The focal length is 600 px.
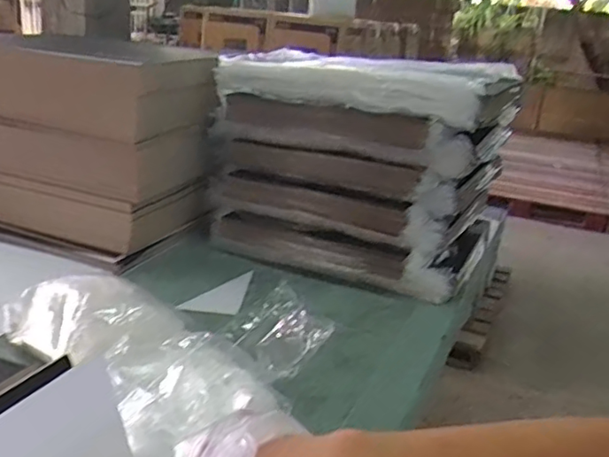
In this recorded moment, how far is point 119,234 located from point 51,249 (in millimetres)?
151

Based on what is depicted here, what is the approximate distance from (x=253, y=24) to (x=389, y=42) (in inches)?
24.52

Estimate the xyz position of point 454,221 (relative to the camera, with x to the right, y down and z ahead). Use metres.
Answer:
(0.276, -0.012, 1.102)

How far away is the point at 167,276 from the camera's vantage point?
1.275 metres

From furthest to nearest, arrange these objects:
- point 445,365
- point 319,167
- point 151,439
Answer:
point 445,365 → point 319,167 → point 151,439

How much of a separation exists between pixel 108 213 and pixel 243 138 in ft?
0.965

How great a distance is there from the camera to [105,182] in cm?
110.8

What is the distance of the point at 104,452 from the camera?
0.359m

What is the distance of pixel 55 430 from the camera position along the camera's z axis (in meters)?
0.361

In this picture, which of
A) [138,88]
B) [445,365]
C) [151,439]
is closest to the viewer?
[151,439]

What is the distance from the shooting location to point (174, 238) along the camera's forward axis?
1.271 metres

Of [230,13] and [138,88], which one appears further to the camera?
[230,13]

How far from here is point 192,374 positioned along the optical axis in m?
0.691

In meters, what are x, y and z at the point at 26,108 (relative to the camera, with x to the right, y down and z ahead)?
(-0.524, -0.226, 1.126)

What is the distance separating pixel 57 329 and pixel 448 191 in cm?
65.2

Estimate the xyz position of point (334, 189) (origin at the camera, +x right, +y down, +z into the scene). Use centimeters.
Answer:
(5.4, -7.1, 108.2)

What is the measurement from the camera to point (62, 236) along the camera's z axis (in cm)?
119.7

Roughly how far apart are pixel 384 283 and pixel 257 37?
5.414ft

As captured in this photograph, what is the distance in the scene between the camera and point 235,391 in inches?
28.12

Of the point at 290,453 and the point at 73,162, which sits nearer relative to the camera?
the point at 290,453

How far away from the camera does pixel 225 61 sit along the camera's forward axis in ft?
3.816

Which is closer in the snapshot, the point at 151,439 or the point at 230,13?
the point at 151,439

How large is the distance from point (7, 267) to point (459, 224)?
85.7cm
